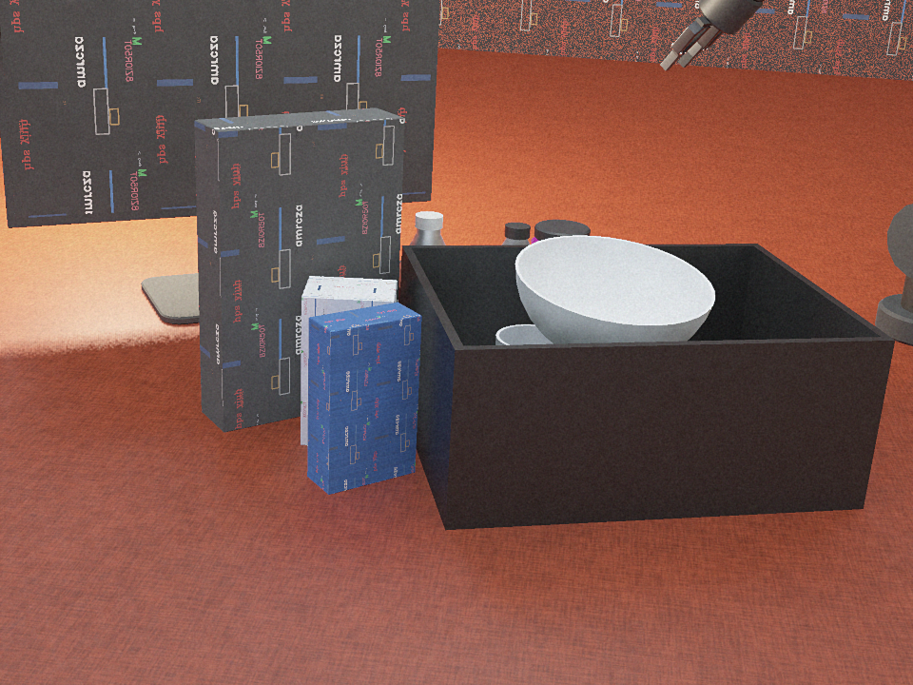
Query: Give me the depth of the monitor at x=175, y=67.
Result: 1.50 metres
Query: Quick one: depth of the bowl at x=611, y=291?
Result: 1.30 metres
Query: Does the box at x=362, y=396 appear closer to the camera than the spot at x=84, y=333 in this picture?
Result: Yes
Query: I'd like the distance from the camera to the spot at x=169, y=147.
Result: 1.53 metres
Query: closer to camera: the spot at x=403, y=239 or the spot at x=611, y=346?
Result: The spot at x=611, y=346
